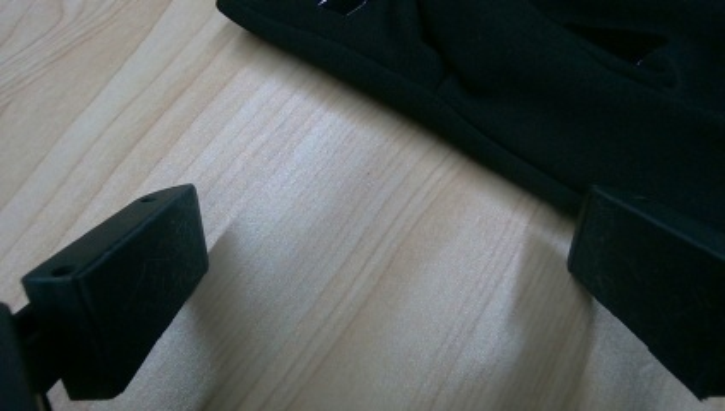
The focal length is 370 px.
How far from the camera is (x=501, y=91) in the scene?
0.323 ft

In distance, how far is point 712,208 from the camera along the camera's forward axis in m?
0.089

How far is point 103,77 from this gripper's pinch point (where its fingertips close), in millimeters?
103

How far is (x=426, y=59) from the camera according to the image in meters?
0.102

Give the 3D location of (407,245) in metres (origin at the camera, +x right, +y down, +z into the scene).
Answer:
(0.012, 0.011, 0.098)

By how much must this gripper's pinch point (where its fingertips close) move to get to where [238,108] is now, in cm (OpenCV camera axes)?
(-4.8, -3.2, 0.2)

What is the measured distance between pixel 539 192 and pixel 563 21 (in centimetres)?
5.5

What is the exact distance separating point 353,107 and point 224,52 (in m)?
0.048

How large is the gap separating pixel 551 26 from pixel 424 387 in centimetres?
10.2

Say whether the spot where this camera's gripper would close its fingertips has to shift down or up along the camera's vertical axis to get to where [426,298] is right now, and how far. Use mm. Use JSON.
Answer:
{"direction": "down", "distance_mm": 21}

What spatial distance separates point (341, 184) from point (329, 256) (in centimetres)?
2.1

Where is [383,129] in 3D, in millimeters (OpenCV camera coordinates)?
(6, -23, 112)

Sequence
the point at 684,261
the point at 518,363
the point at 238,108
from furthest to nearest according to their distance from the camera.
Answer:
the point at 238,108, the point at 518,363, the point at 684,261

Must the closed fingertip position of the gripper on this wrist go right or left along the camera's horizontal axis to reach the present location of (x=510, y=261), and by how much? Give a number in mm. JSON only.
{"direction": "right", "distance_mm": 29}

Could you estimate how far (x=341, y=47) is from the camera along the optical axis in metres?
0.104

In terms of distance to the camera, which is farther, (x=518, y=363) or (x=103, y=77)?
(x=103, y=77)

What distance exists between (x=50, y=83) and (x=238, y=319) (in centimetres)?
10.0

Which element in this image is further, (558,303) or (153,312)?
(558,303)

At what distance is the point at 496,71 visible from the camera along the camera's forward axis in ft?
0.322

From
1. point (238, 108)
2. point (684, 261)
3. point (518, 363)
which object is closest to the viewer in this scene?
point (684, 261)

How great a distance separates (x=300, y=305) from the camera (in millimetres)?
93

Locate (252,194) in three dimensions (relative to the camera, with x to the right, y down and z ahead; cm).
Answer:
(-3.1, -0.3, 10.4)

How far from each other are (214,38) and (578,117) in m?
0.115

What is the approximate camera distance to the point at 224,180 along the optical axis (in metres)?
0.105

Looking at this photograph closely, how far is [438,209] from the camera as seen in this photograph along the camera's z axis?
0.335 feet

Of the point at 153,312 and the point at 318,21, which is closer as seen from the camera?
the point at 153,312

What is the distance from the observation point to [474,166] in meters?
0.105
